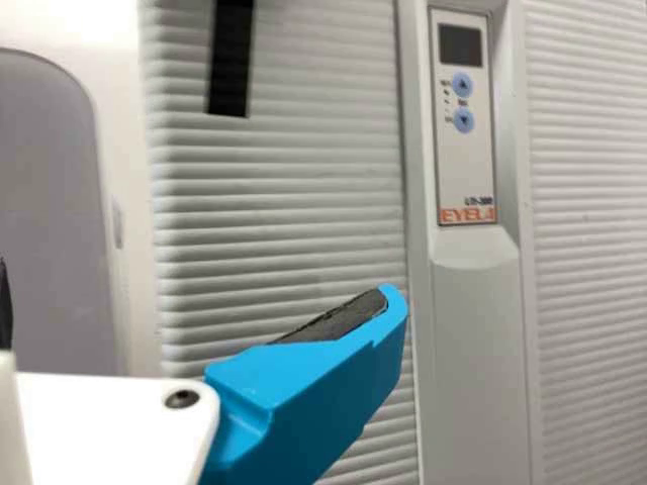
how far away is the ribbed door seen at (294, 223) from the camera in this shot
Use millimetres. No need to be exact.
211 millimetres.
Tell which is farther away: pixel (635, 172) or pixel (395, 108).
Pixel (635, 172).
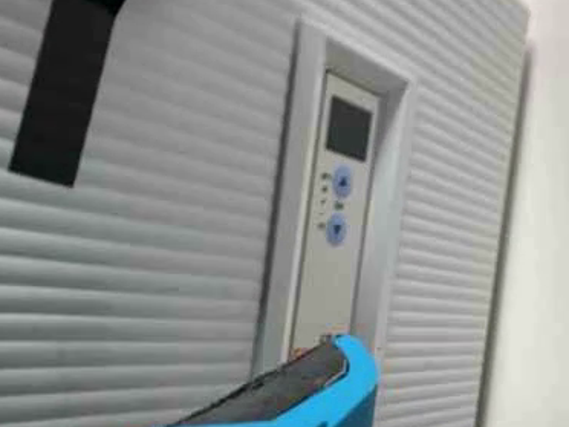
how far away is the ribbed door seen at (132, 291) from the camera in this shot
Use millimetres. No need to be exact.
199 millimetres.
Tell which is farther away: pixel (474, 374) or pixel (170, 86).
Pixel (474, 374).
